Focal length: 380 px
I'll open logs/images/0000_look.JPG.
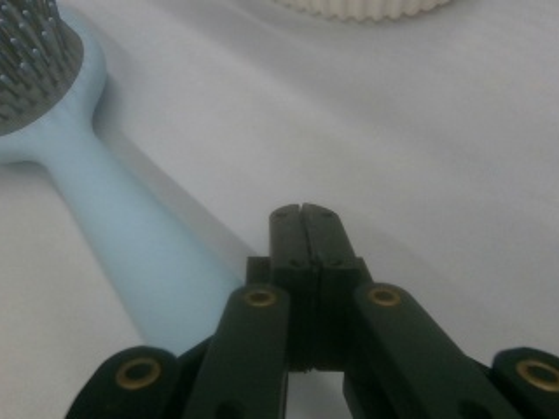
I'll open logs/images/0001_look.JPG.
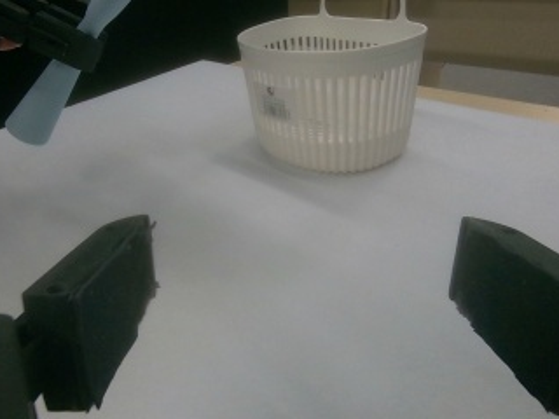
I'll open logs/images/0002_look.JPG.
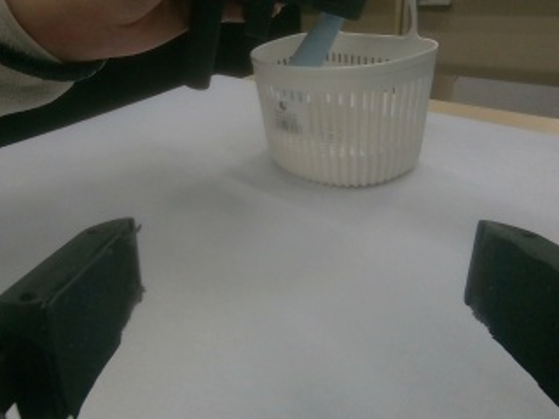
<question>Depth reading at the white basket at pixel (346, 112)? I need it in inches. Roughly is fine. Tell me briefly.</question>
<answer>Looks like 11 inches.</answer>
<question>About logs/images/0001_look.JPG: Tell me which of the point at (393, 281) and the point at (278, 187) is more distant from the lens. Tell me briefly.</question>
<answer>Looks like the point at (278, 187).</answer>
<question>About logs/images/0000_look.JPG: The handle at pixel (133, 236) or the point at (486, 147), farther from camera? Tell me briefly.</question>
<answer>the point at (486, 147)</answer>
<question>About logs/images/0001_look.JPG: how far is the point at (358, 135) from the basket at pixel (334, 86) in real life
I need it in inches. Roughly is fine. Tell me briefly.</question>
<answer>2 inches or so.</answer>
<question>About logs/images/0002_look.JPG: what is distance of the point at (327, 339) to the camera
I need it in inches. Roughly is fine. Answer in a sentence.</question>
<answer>It's 8 inches away.</answer>
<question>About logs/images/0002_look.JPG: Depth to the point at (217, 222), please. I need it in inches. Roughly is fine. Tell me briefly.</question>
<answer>12 inches or so.</answer>
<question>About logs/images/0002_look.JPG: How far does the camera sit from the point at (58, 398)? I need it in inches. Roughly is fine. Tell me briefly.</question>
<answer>Roughly 2 inches from the viewpoint.</answer>
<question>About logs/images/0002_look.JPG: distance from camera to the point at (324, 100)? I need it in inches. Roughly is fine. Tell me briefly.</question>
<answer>Somewhere near 11 inches.</answer>
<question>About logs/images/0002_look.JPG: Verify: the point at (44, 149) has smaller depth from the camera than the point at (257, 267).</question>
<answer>No.</answer>
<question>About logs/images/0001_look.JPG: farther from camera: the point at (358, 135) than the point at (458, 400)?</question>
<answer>Yes.</answer>
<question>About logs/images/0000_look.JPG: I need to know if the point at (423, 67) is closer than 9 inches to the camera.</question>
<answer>Yes.</answer>
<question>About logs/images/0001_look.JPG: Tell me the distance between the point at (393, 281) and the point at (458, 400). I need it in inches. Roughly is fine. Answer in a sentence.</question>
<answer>They're about 3 inches apart.</answer>
